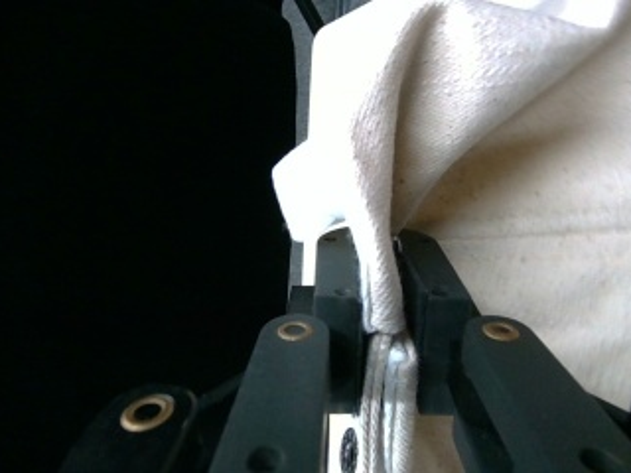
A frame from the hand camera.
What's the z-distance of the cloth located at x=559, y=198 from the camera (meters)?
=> 0.148m.
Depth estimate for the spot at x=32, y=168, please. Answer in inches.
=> About 22.2in.
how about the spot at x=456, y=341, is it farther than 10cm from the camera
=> no
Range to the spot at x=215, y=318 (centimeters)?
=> Estimated at 76.9cm.
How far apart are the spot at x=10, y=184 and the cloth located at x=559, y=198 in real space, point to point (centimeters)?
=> About 62.4cm, straight-line.
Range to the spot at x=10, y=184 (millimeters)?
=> 556mm from the camera.
